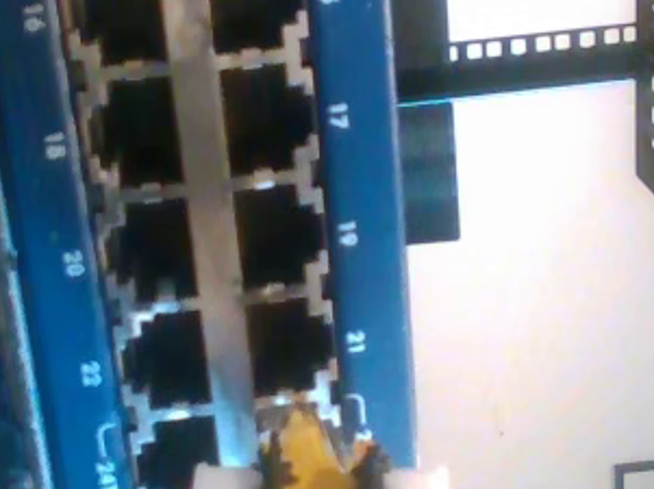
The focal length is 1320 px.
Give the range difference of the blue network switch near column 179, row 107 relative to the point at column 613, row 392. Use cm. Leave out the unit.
-320
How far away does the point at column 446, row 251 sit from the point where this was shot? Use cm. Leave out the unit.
310
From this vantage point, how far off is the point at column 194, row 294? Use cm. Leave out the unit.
15
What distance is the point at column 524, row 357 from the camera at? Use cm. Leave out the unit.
322
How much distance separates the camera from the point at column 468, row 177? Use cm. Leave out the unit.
303
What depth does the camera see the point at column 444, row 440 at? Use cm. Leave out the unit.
333
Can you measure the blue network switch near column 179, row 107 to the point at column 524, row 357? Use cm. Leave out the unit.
312
